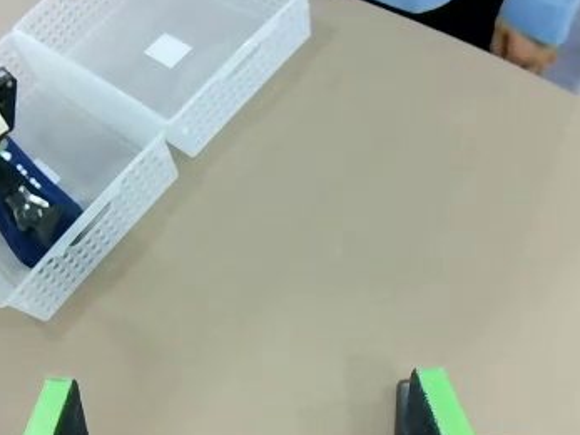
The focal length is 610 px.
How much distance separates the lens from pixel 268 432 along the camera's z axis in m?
0.454

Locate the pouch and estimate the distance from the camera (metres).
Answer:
(27, 206), 0.498 metres

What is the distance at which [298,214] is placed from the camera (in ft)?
1.769

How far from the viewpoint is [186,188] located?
1.886ft

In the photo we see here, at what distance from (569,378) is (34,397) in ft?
1.491

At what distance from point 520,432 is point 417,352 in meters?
0.104

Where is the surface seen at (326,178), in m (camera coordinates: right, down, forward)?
(0.034, -0.036, 0.551)

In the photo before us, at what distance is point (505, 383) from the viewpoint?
0.437 meters

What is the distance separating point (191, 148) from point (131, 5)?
0.272 meters

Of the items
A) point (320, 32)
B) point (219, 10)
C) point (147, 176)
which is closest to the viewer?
point (147, 176)

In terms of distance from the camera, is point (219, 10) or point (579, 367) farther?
point (219, 10)

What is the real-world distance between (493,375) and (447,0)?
0.438 meters

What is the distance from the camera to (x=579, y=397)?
0.420m

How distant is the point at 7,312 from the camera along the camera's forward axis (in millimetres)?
547

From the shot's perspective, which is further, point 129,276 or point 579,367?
point 129,276

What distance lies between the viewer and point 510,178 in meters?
0.517

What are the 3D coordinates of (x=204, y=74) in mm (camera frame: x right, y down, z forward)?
(-91, -154, 639)

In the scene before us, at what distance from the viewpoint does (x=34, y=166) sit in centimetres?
60.9
